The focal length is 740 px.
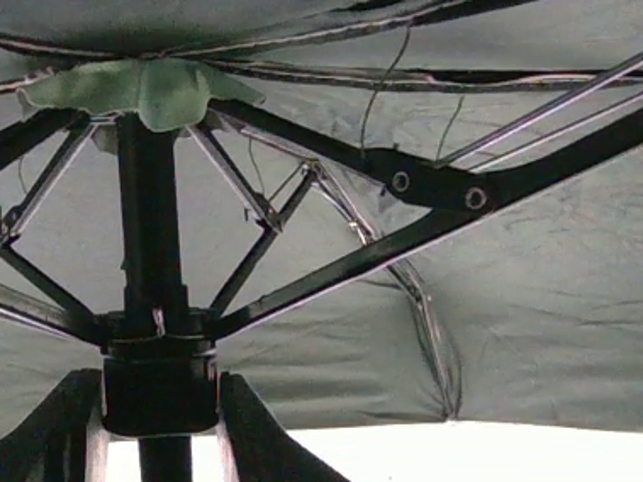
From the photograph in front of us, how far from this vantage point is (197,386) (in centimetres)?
14.9

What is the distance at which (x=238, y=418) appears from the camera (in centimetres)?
11.2

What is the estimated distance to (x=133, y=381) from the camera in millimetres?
147

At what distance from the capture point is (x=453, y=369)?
0.413 meters

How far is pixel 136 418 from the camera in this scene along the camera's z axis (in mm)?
145

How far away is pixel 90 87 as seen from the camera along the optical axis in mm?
159

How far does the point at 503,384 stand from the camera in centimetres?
41.2
